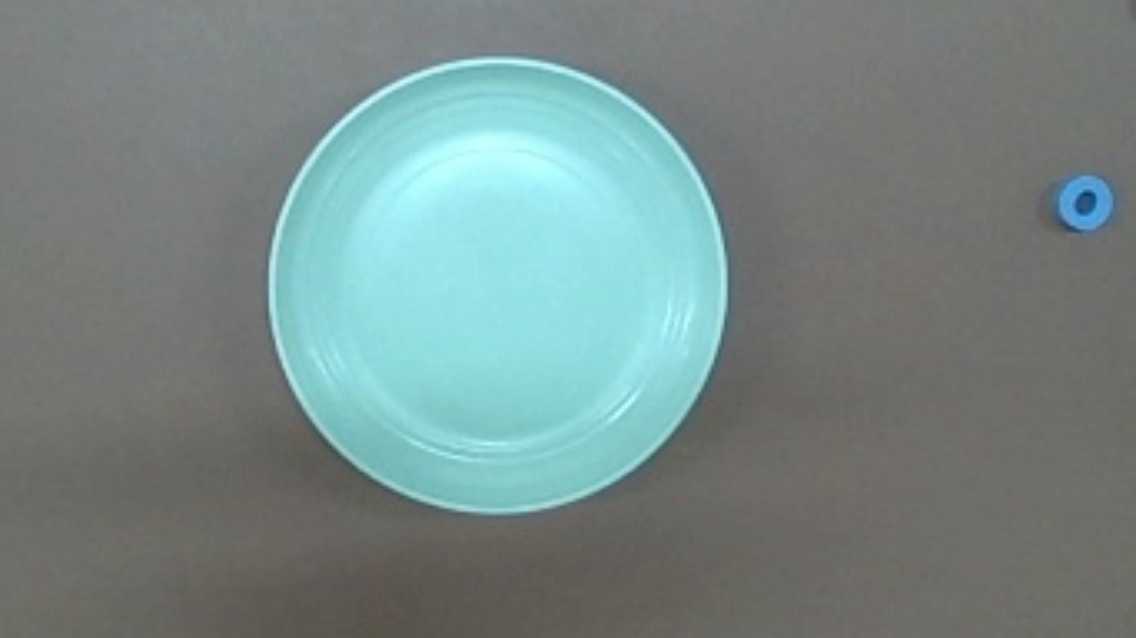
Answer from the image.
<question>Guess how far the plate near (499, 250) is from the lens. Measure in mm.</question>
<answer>573 millimeters</answer>
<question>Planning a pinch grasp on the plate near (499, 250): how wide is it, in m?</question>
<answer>0.196 meters</answer>
